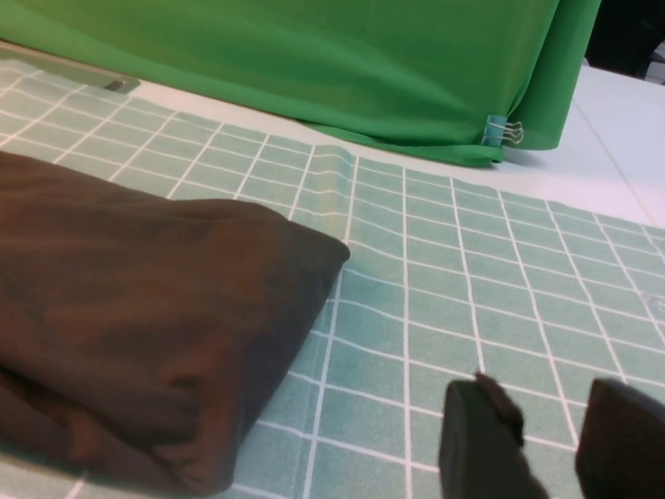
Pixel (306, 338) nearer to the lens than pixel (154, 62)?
yes
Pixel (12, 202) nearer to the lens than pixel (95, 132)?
yes
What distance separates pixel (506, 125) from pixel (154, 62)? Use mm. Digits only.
381
